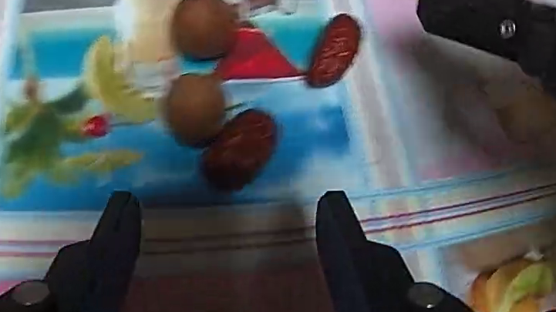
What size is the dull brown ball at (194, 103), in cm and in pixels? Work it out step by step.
Physical span ≈ 2.2 cm
Opposite edges: (194, 73), (194, 146)
Apparent span = 146 - 73 = 73 px
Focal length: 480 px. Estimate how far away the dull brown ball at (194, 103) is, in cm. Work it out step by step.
Depth = focal length · physical span / apparent span = 480 · 2.2 / 73 = 14.5 cm
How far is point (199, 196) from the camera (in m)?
0.141
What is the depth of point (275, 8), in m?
0.184
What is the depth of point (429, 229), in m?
0.141
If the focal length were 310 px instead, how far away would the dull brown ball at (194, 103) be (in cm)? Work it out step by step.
Depth = focal length · physical span / apparent span = 310 · 2.2 / 73 = 9.3 cm
